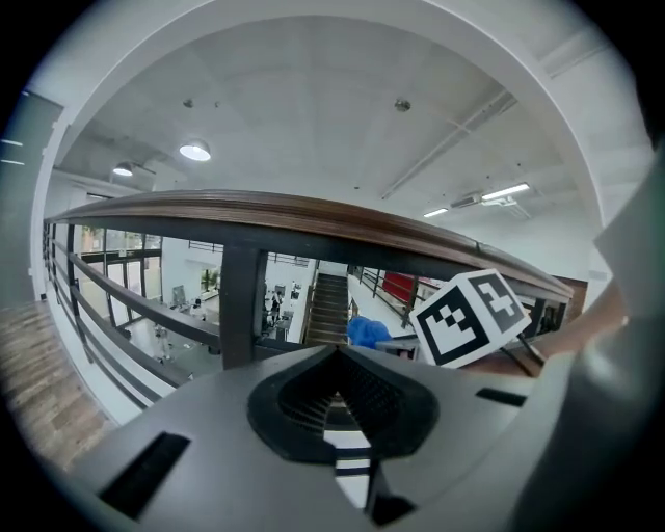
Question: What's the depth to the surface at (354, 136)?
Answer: ~2.98 meters

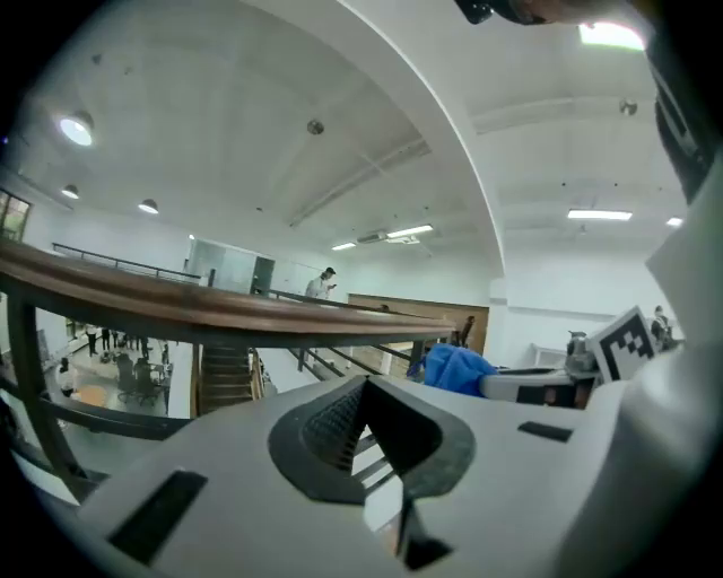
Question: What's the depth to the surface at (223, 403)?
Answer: ~2.71 meters

